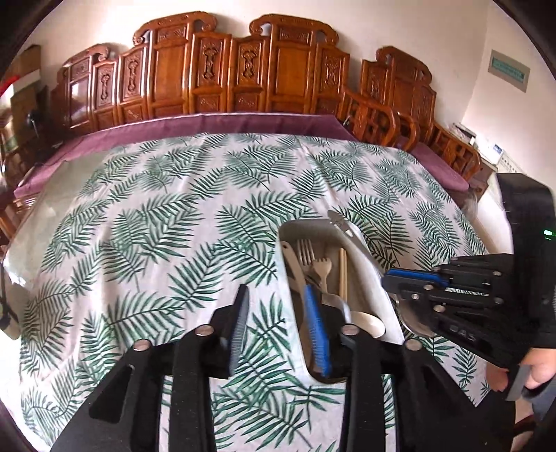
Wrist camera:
### Give me the depth of the grey utensil tray at (374, 278). Measure in millimetres. Tell me briefly.
Close to 257 millimetres.

### camera to point (115, 173) distance pls
Measure in millimetres. Answer in a sentence.
The camera is 412 millimetres from point (115, 173).

### what's the real distance the purple under-cloth at (209, 123) to the tablecloth at (174, 226)
Measure in millimetres. Tell me briefly.
Looks like 787 millimetres.

### Going by depth from the camera, is point (289, 170) the nearer one relative to the purple under-cloth at (209, 123)? Write 1 for yes and 0 for no.
1

### Measure how far the grey utensil tray at (374, 278) and point (268, 288) are from each other. Measure in millimetres. Answer in a sentence.
I get 141 millimetres.

### At what distance from the camera does the tablecloth at (174, 226) appear (millimetres)? Tell me briefly.
326 millimetres.

### Depth to point (323, 229), please. Measure in millimetres. Tell me briefly.
310 millimetres from the camera.

